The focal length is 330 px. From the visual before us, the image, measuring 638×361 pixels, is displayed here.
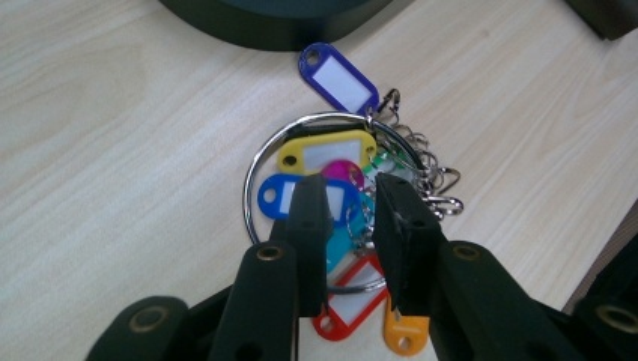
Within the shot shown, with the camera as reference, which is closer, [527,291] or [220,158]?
[220,158]

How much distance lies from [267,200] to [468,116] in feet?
0.419

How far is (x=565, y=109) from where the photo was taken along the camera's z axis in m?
0.213

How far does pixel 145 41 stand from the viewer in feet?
0.492

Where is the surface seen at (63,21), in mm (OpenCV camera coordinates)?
(-112, -70, 142)

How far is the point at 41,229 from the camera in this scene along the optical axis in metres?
0.131

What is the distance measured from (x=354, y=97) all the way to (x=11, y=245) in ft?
0.526

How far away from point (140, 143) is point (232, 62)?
0.057 meters

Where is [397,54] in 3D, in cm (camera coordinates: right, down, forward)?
(4.5, -7.1, 18.4)

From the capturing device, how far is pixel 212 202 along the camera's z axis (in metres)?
0.149

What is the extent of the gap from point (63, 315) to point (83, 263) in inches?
0.80

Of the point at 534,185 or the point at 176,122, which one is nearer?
the point at 176,122

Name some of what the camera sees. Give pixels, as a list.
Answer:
- steel ring (331, 188)

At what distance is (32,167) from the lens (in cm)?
13.2

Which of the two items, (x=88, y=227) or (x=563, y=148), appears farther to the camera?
(x=563, y=148)

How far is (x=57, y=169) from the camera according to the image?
0.442ft

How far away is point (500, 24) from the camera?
0.680ft

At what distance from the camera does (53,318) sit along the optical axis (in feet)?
0.420
